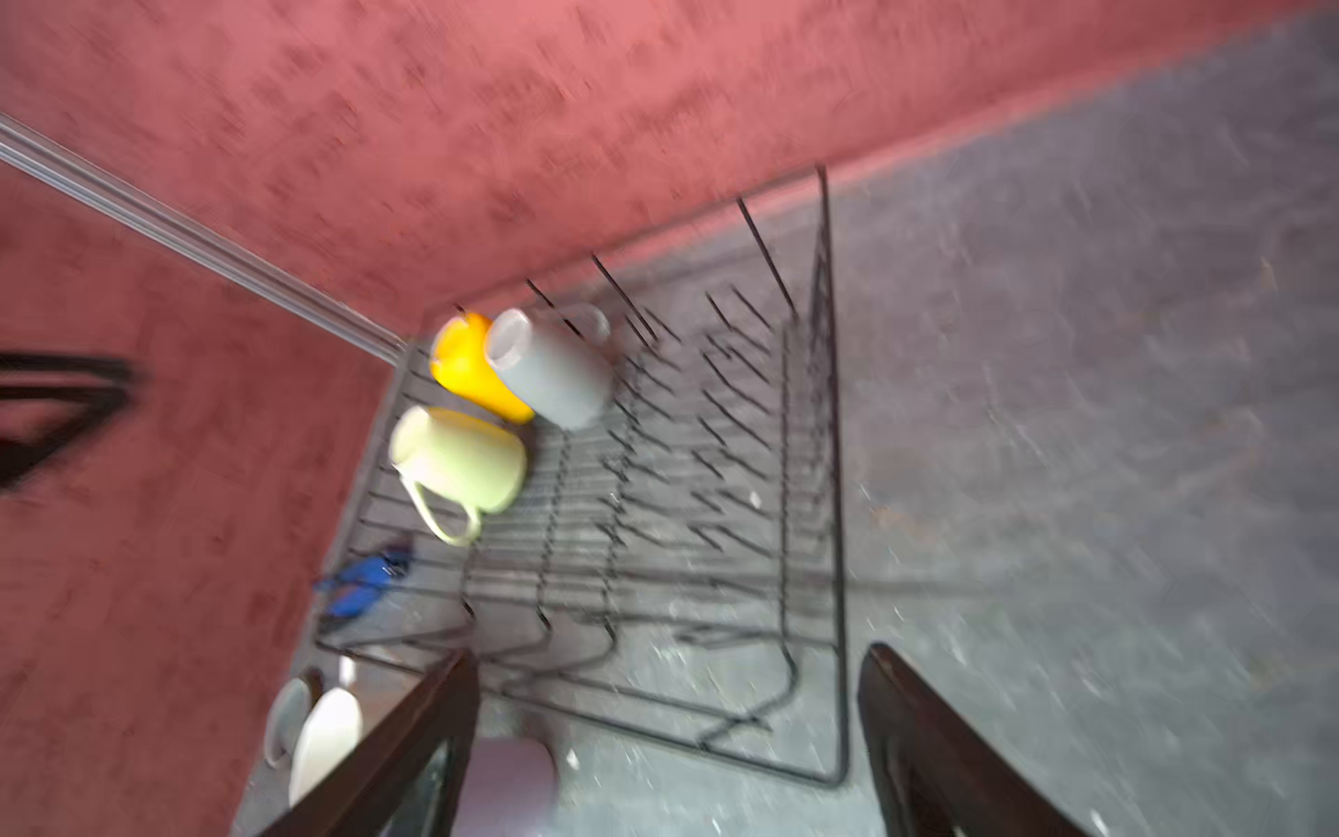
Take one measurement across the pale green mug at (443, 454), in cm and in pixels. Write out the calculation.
Actual span ≈ 12.7 cm
Edge pixels: (403, 415), (501, 510)
Span in the image = √((501 - 403)² + (510 - 415)²) = 136 px
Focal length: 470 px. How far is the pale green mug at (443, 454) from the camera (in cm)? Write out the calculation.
Depth = focal length · actual span / span in the image = 470 · 12.7 / 136 = 43.9 cm
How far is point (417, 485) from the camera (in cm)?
43.5
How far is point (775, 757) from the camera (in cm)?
30.2
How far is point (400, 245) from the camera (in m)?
0.632
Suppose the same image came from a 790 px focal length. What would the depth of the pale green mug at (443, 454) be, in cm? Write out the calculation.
Depth = focal length · actual span / span in the image = 790 · 12.7 / 136 = 73.8 cm
